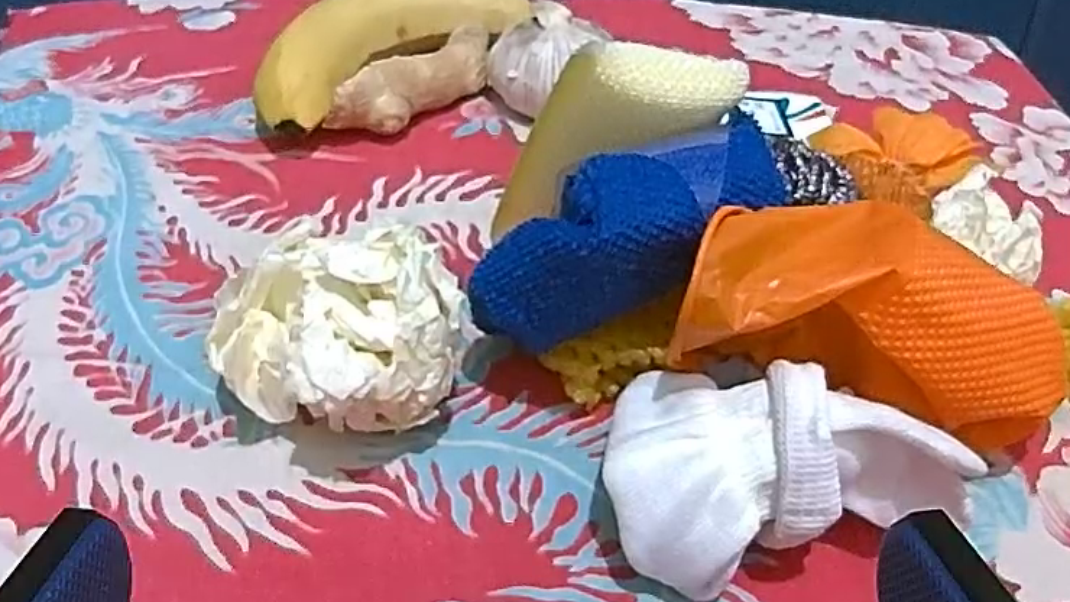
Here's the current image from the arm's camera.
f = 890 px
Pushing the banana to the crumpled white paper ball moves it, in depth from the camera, closer
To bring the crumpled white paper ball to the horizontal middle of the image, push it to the right.
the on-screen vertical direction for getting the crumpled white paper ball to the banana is up
